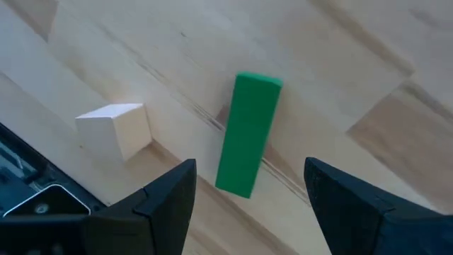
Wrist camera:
Counting items across the picture from one side, which side, right or left, should you count from for the pale wood cube near 114,127 to be counted before the green block near 257,88?
A: right
B: left
Answer: B
Which is horizontally closer to the image's right edge, the pale wood cube near 114,127 or the green block near 257,88?
A: the green block
B: the pale wood cube
Answer: A
